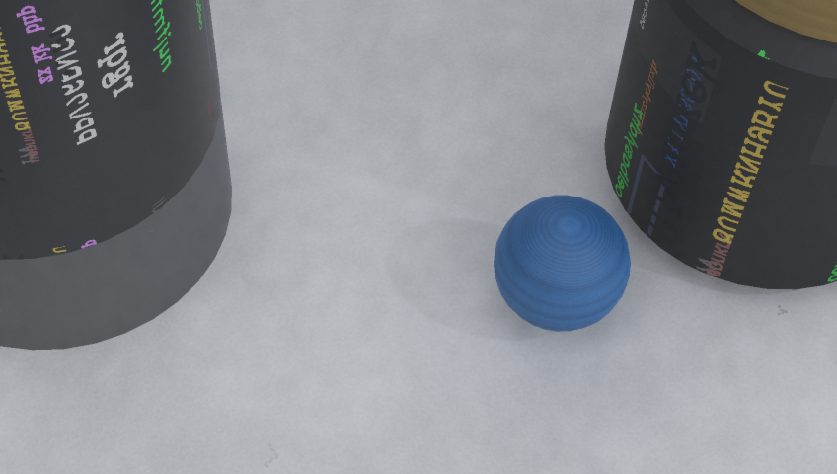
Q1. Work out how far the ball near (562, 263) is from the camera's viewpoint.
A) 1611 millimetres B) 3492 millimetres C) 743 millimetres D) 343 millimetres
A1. D

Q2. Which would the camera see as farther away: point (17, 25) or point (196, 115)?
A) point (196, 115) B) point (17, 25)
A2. A

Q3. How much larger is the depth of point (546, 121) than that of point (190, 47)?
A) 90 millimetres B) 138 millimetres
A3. A

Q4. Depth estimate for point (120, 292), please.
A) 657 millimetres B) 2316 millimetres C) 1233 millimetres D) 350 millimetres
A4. D

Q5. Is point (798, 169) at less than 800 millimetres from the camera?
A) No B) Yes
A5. B

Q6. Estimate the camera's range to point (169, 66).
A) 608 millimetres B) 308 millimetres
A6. B

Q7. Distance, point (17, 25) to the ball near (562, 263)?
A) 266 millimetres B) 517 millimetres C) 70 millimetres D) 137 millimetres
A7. D

